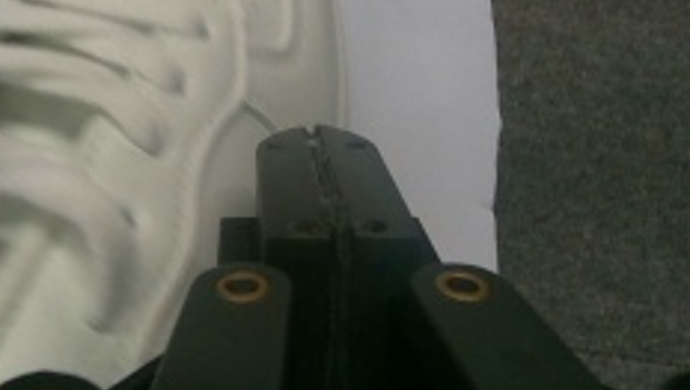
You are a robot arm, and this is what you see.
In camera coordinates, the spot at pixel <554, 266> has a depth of 0.916 m.
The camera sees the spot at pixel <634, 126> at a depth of 1.000 m.
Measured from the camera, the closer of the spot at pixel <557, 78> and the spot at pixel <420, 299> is the spot at pixel <420, 299>.
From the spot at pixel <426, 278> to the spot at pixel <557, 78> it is 1.000 m.
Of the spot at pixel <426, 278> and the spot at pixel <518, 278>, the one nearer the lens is the spot at pixel <426, 278>.
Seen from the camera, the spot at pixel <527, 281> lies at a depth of 0.905 m.
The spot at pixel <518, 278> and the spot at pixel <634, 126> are 0.300 m apart.
